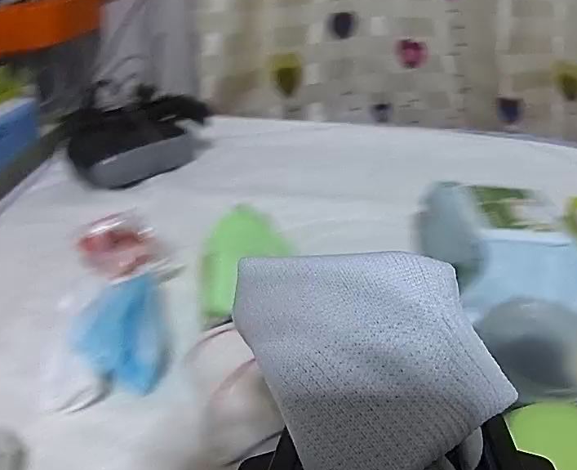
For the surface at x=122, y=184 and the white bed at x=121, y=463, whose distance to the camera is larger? the surface at x=122, y=184
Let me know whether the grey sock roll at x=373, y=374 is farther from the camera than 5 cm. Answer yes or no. yes
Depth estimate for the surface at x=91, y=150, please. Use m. 0.491 m
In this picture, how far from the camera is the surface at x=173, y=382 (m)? 0.284 m
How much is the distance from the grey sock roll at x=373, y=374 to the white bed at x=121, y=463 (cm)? 20.3 cm
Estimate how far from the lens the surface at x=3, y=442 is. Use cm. 22.4 cm
